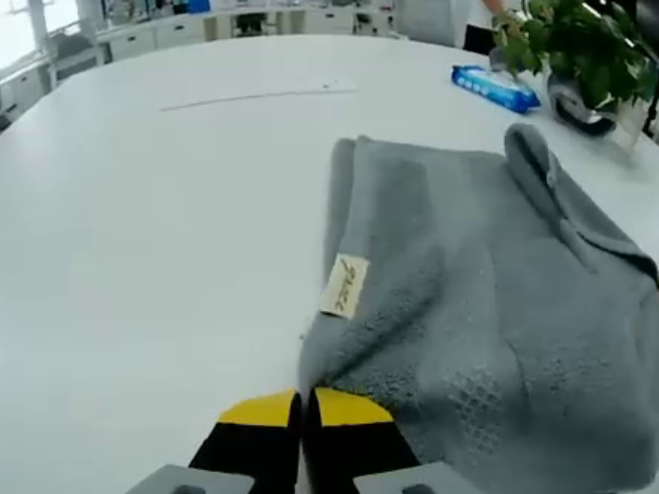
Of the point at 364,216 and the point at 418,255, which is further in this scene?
the point at 364,216

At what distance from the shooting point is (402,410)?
111 mm

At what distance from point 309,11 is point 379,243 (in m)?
2.717

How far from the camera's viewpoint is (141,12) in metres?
3.488

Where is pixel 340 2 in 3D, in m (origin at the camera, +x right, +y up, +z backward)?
(0.193, 2.532, -2.574)

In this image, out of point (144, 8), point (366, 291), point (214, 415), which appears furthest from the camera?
point (144, 8)

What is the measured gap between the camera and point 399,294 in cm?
14.6

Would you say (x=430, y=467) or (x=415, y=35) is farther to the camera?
(x=415, y=35)

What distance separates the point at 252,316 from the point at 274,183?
0.390 ft

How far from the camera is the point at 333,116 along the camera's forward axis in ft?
1.124

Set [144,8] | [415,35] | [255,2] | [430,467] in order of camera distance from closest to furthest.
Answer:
[430,467]
[415,35]
[255,2]
[144,8]

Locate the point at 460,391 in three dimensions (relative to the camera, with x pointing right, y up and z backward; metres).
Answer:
(0.054, -0.057, -0.110)

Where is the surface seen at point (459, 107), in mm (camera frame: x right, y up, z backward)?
(201, 211, -421)

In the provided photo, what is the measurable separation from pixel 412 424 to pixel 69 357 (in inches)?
7.02

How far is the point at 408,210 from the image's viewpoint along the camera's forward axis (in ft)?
0.638

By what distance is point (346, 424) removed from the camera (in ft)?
0.272

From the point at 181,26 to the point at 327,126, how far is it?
8.041ft

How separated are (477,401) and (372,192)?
14.4 cm

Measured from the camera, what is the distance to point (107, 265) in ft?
0.564

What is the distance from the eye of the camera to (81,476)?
8.3 centimetres

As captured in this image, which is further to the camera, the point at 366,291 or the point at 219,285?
the point at 219,285

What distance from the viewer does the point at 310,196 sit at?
0.231 metres

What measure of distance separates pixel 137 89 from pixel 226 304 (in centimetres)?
51.4
